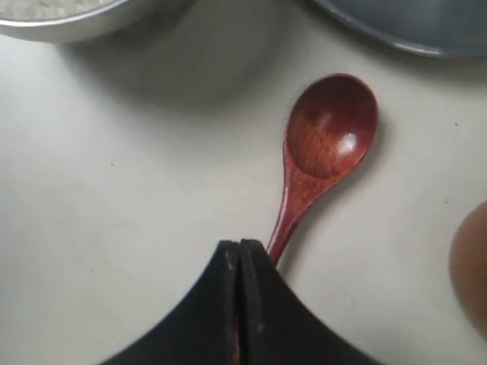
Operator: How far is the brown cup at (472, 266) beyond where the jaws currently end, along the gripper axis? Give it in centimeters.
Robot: 1.8 cm
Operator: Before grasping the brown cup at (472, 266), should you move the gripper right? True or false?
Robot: true
